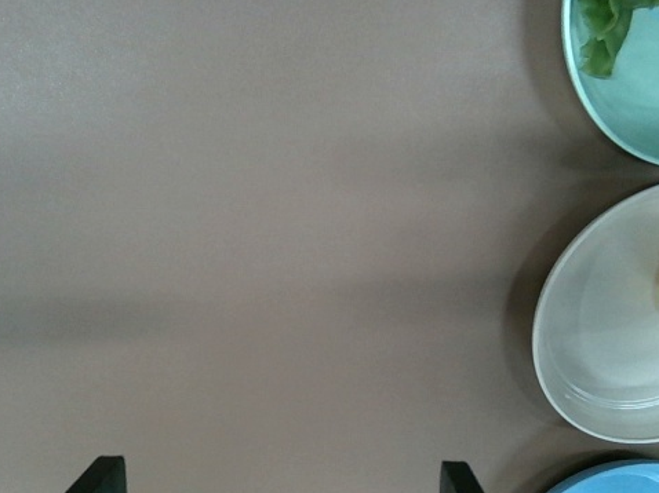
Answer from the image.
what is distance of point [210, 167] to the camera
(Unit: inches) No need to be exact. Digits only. 13
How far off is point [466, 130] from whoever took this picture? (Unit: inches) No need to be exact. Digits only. 14
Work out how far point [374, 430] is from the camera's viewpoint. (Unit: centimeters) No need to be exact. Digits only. 40
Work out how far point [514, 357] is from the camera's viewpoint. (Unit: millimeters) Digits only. 390
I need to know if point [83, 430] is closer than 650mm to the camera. Yes.
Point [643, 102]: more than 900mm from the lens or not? No.
